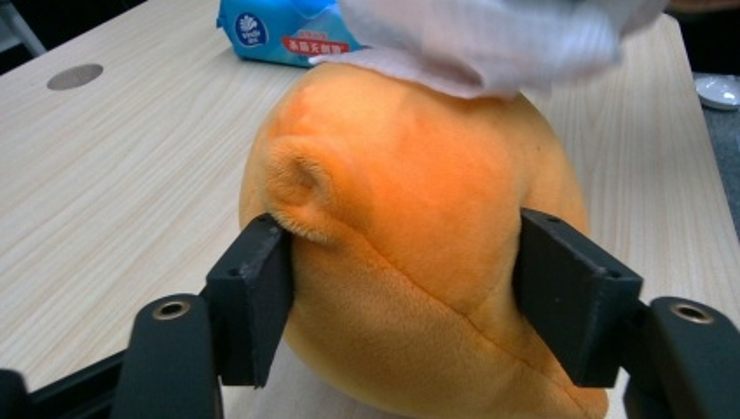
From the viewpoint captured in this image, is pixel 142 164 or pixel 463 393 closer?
pixel 463 393

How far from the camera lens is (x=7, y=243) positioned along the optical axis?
0.223m

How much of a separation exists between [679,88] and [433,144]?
0.959 ft

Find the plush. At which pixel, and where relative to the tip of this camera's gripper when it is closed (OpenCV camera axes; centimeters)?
(419, 217), offset (0.1, -0.6, -3.2)

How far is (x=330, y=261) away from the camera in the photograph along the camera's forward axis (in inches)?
3.31

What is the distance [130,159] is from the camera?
267mm

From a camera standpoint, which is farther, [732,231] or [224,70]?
[224,70]

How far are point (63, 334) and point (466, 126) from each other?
8.18 inches

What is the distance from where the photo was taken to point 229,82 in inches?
12.89

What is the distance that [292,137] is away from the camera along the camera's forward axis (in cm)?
8.4

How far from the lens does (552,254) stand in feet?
0.266

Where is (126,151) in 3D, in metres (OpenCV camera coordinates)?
(-0.177, -0.043, 0.274)

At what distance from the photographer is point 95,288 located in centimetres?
19.6

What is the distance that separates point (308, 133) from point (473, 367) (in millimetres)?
64

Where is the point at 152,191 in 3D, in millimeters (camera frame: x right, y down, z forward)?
(-140, -12, 243)

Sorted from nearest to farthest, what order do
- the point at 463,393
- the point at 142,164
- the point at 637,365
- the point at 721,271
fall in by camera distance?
1. the point at 637,365
2. the point at 463,393
3. the point at 721,271
4. the point at 142,164

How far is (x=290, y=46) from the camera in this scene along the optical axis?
31.6cm

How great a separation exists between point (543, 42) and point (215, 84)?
0.296m
